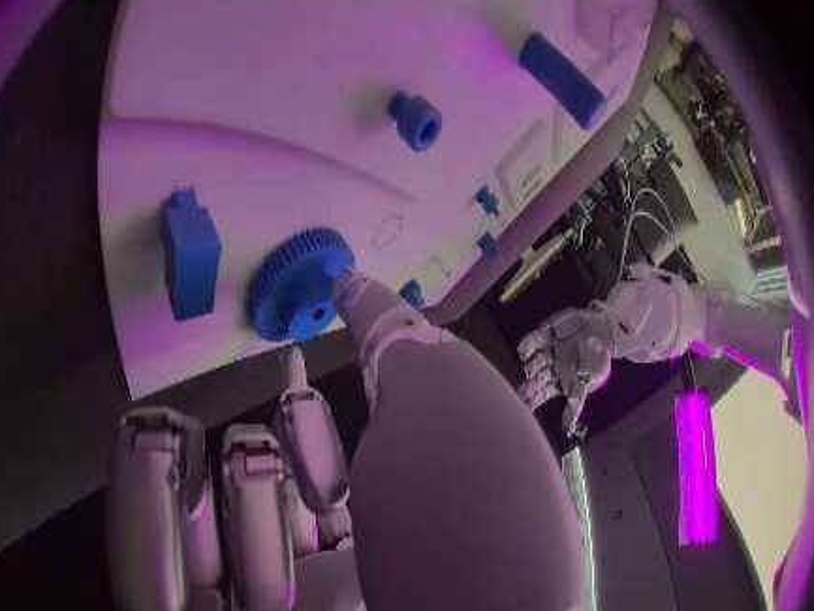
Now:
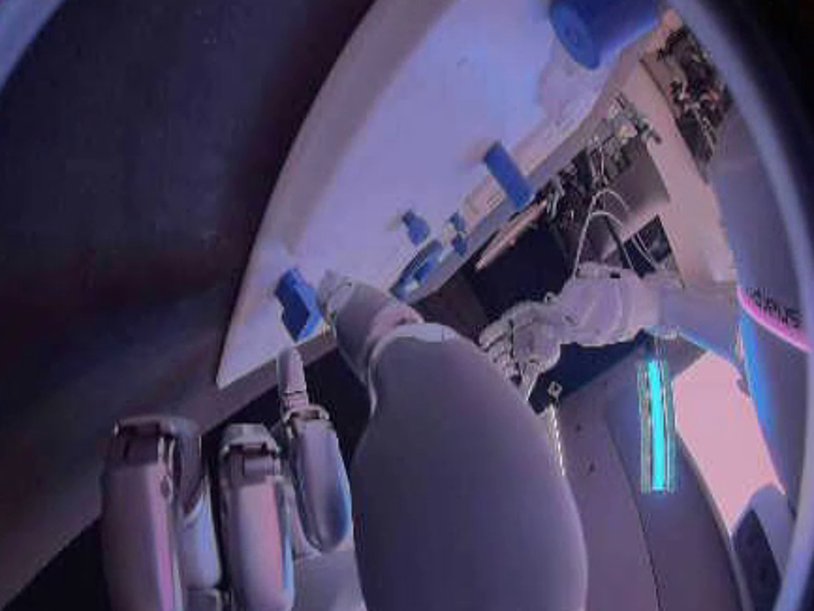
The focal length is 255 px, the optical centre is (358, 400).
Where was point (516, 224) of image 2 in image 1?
[540, 255]
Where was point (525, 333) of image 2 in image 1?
[569, 345]
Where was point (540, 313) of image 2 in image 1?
[586, 321]
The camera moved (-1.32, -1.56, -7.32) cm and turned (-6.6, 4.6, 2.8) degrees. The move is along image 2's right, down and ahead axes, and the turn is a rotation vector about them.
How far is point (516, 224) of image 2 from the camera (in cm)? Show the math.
Match in image 1: (540, 255)
Lens distortion: too large to triangulate
Estimated depth ≈ 127.1 cm
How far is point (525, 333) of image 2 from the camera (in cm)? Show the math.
Match in image 1: (569, 345)
Lens distortion: too large to triangulate
Estimated depth ≈ 36.0 cm
